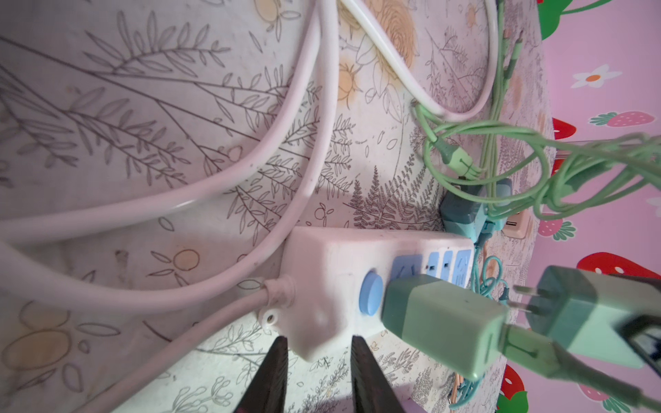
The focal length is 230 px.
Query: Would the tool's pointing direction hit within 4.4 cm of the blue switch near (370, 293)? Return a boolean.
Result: true
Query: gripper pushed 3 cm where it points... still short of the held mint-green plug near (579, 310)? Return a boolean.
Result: false
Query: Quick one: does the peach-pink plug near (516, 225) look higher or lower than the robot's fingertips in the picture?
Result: higher
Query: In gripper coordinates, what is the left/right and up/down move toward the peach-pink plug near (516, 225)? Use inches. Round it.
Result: 11 in to the right and 3 in down
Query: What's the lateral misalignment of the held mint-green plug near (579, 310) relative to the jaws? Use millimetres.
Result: 119 mm to the right
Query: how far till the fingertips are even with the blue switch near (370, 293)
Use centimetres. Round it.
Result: 2 cm
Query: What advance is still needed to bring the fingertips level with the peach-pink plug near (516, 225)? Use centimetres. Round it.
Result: 23 cm
